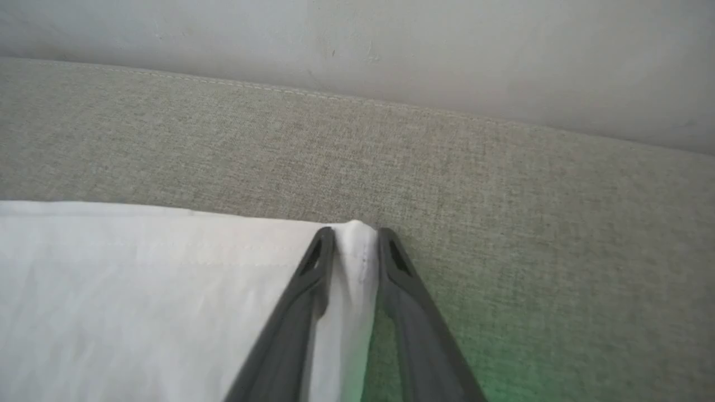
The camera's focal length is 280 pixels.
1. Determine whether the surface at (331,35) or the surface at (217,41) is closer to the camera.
The surface at (331,35).
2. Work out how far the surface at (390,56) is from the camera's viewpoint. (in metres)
About 0.181m.
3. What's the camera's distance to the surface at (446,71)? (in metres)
About 0.181m.
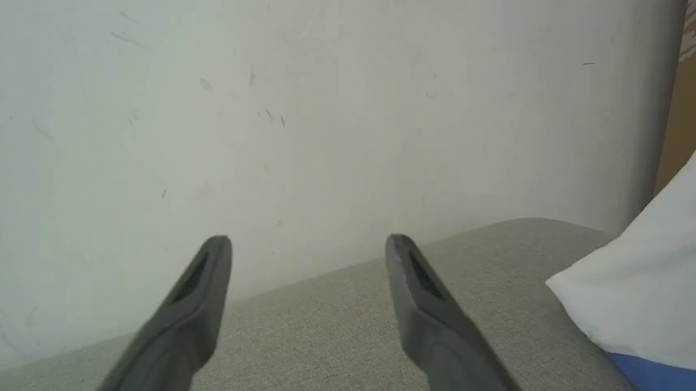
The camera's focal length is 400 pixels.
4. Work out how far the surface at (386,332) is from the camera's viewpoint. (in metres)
About 0.375m.
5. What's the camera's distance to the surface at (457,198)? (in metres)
About 0.736m.
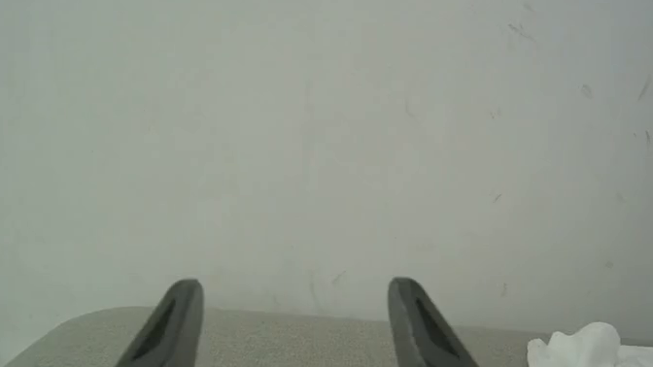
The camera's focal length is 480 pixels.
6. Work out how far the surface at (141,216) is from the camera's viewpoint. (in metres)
About 0.649m.
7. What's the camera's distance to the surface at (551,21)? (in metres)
About 0.533m.
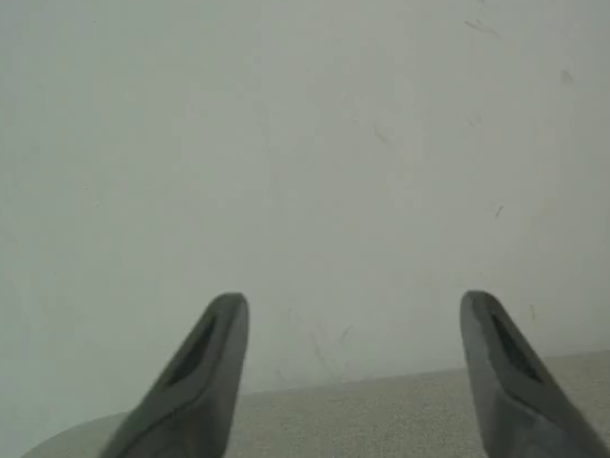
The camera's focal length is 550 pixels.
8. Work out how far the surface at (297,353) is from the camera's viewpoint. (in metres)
About 0.657m.
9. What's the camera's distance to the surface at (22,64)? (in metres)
About 0.606m.
